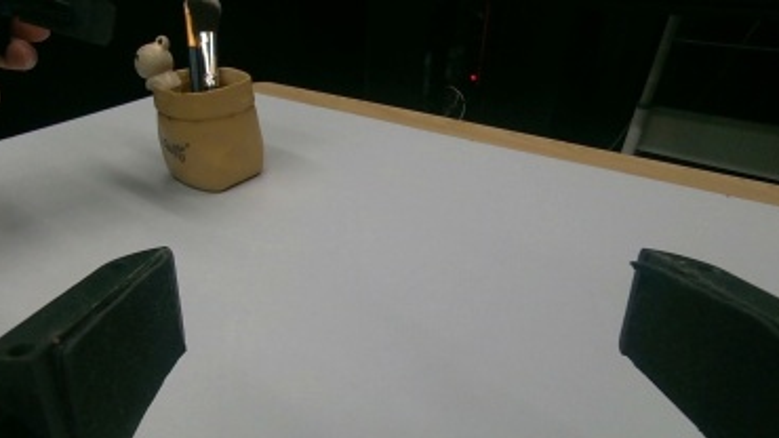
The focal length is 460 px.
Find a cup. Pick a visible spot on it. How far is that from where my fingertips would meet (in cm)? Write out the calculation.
Where the fingertips would meet: at (399, 279), depth ≈ 11.2 cm
Cup: at (207, 121), depth ≈ 32.5 cm
Forward = object depth - fingertip depth = 32.5 - 11.2 = 21.3 cm
Right of the fingertips ≈ -12.0 cm
Down from the fingertips ≈ -10.0 cm
Straight-line distance = sqrt(forward^2 + right^2 + down^2) = sqrt(21.3^2 + (-12.0)^2 + (-10.0)^2) = 26.4 cm
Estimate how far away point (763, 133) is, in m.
1.299
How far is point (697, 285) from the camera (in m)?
0.073
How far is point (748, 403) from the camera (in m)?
0.066
